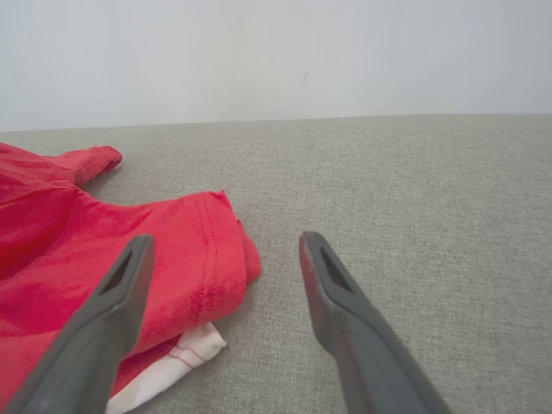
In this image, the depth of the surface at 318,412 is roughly 131 millimetres.
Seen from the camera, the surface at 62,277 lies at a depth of 186 millimetres.
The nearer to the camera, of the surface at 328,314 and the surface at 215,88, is the surface at 328,314.
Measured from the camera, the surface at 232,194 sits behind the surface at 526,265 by 74 millimetres.
